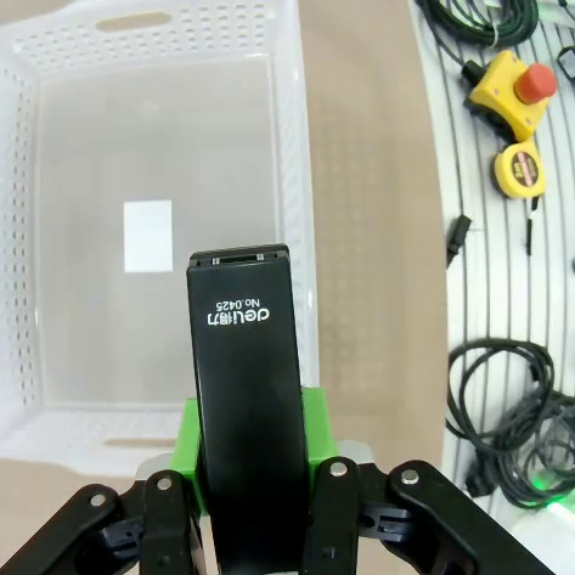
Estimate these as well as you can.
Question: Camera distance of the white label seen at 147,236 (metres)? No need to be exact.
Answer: The camera is 0.31 metres from the white label seen at 147,236.

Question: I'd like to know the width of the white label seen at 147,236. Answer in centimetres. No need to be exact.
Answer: Roughly 3 centimetres.

